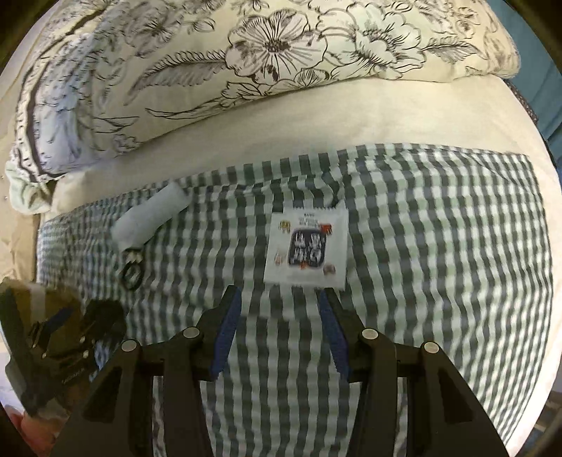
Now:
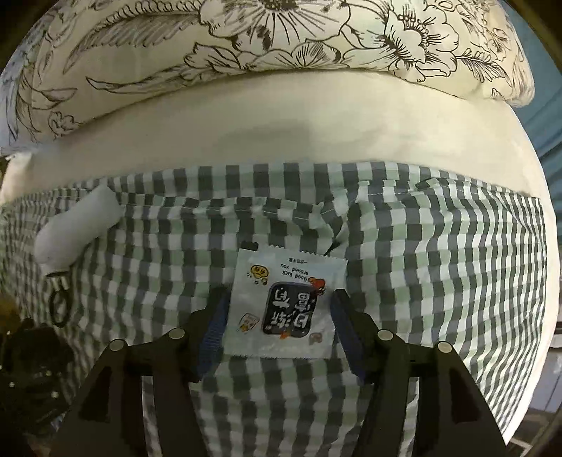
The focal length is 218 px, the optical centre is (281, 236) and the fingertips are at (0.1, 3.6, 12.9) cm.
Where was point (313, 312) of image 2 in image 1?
[324, 249]
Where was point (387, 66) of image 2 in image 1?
[368, 72]
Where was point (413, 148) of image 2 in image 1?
[392, 131]
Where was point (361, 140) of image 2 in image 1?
[351, 133]
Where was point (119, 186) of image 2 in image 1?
[185, 183]
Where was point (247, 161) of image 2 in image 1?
[275, 158]
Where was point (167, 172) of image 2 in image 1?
[222, 170]
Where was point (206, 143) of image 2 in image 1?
[245, 148]
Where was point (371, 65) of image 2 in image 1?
[355, 75]
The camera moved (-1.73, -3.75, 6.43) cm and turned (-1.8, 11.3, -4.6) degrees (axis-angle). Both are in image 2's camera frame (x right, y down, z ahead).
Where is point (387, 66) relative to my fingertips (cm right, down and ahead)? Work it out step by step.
In image 1: (368, 72)
Lens distortion: large, but it has little effect on this depth
Without the rotation = (368, 72) rotated by (1.8, -11.3, 4.6) degrees = (335, 77)
Parallax in x = 335 − 387 = -52 px
Pixels from centre = 335 − 281 = 54 px
Depth = (focal length × move right − pixels from centre × move ahead) ÷ parallax = (218 × (-1.73) − 54 × 6.43) ÷ (-52) = (-377.14 − 347.22) ÷ (-52) = -724.36 ÷ (-52) = 13.9 cm
Right of the camera ≈ 10.0 cm
Down from the camera ≈ -16.0 cm
Offset = (right, down, depth) − fingertips = (10.0, -16.0, 13.9) − (0.1, 3.6, 12.9) = (9.9, -19.6, 1.0) cm
Between the fingers? no
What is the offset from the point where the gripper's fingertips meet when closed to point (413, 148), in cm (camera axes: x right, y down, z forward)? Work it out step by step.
In image 1: (392, 131)
Lens distortion: large, but it has little effect on this depth
Without the rotation = (392, 131) rotated by (1.8, -11.3, 4.6) degrees = (351, 138)
Parallax in x = 351 − 413 = -62 px
Pixels from centre = 351 − 281 = 70 px
Depth = (focal length × move right − pixels from centre × move ahead) ÷ parallax = (218 × (-1.73) − 70 × 6.43) ÷ (-62) = (-377.14 − 450.1) ÷ (-62) = -827.24 ÷ (-62) = 13.3 cm
Right of the camera ≈ 10.0 cm
Down from the camera ≈ -6.7 cm
Offset = (right, down, depth) − fingertips = (10.0, -6.7, 13.3) − (0.1, 3.6, 12.9) = (9.9, -10.3, 0.4) cm
Between the fingers? no
